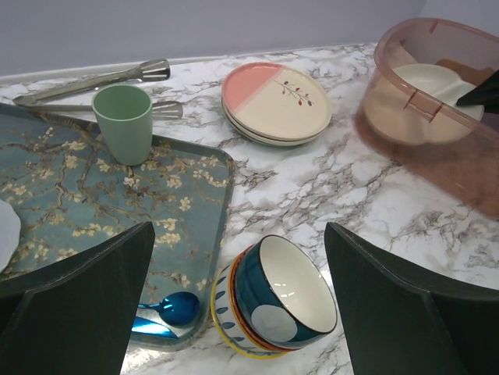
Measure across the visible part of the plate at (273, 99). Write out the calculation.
Real span ≈ 20.8 cm
Opposite edges: (224, 81), (328, 123)
Span in the image = √((328 − 224)² + (123 − 81)²) = 112 px
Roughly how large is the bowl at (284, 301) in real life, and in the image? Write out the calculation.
Real span ≈ 10.2 cm
Opposite edges: (253, 246), (309, 343)
Span in the image = √((309 − 253)² + (343 − 246)²) = 112 px
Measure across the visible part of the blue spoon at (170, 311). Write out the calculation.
Real span ≈ 3.5 cm
Opposite edges: (166, 297), (175, 326)
Span in the image = √((175 − 166)² + (326 − 297)²) = 30 px
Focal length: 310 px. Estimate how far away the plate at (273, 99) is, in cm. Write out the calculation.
Distance = focal length × real span ÷ span in the image = 310 × 20.8 ÷ 112 = 57.6 cm
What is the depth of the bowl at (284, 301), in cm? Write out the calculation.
Distance = focal length × real span ÷ span in the image = 310 × 10.2 ÷ 112 = 28.2 cm
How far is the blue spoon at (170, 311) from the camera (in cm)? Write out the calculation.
Distance = focal length × real span ÷ span in the image = 310 × 3.5 ÷ 30 = 36.2 cm
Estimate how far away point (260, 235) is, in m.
0.462
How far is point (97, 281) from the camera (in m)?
0.096
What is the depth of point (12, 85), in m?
0.548
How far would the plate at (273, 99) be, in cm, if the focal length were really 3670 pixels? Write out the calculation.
Distance = focal length × real span ÷ span in the image = 3670 × 20.8 ÷ 112 = 681.6 cm
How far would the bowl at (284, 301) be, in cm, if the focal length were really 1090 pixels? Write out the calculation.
Distance = focal length × real span ÷ span in the image = 1090 × 10.2 ÷ 112 = 99.3 cm
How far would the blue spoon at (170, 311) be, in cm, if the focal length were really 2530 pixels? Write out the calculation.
Distance = focal length × real span ÷ span in the image = 2530 × 3.5 ÷ 30 = 295.2 cm
